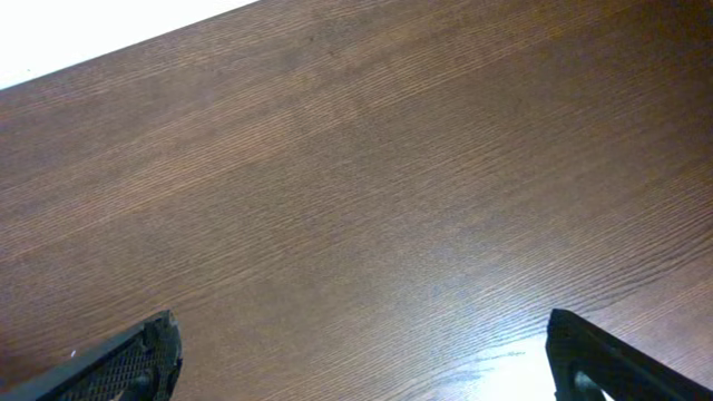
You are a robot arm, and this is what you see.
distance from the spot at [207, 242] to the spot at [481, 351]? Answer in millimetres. About 276 mm, straight-line.
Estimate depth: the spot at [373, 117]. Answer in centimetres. That's 35.9 cm.
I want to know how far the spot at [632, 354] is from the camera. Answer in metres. Close to 0.069 m.
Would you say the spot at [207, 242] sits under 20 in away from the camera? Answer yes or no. Yes
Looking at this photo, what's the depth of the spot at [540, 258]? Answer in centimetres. It's 35.8 cm away.
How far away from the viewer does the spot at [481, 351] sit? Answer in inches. Roughly 13.5 in.
